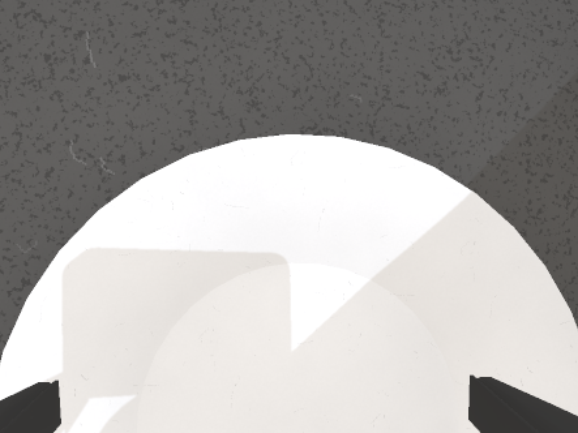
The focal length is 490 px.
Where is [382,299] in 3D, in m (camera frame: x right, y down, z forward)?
(0.033, 0.029, 0.174)

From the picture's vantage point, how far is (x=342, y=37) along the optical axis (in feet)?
0.63

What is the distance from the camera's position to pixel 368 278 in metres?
0.17

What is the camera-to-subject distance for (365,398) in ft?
0.55

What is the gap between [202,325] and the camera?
162 mm

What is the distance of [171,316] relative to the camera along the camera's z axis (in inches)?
6.30

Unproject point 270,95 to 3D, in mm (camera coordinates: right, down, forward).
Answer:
(-7, -44, 183)

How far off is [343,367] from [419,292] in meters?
0.04

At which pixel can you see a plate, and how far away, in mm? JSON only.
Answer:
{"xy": [287, 364], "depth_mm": 165}

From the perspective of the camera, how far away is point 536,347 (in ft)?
0.56

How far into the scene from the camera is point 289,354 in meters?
0.17

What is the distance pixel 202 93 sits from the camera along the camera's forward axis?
0.587 feet
